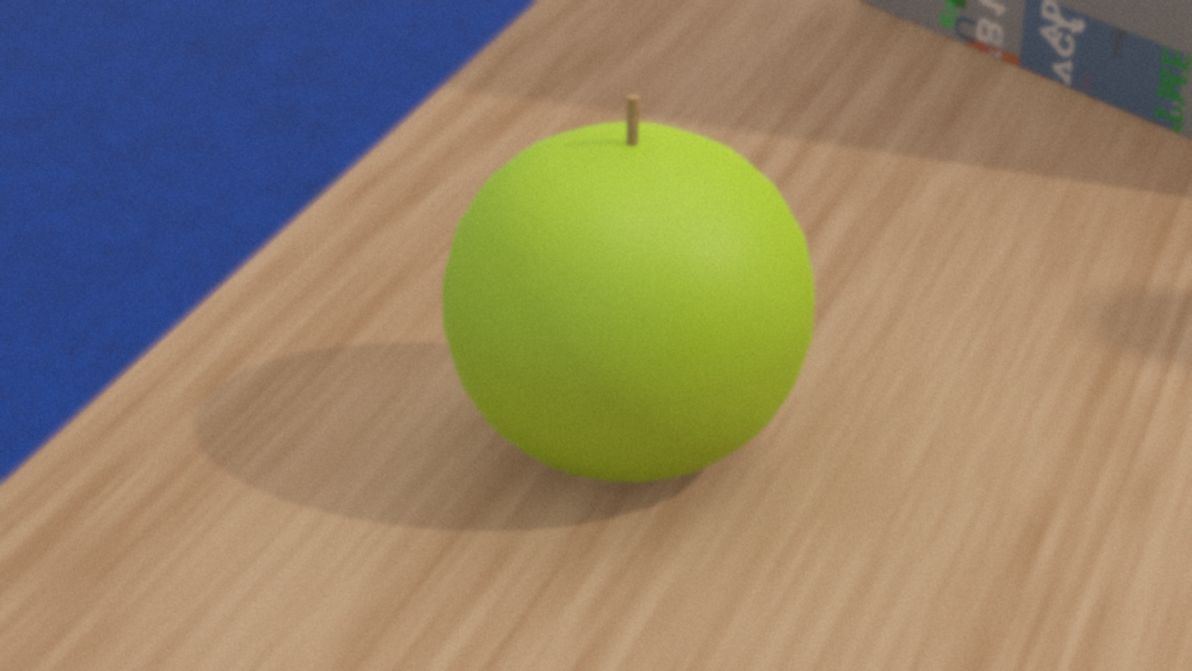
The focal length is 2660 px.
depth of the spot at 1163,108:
721 mm
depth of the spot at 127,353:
2552 mm
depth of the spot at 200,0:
3394 mm
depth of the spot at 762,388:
528 mm
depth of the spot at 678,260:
513 mm
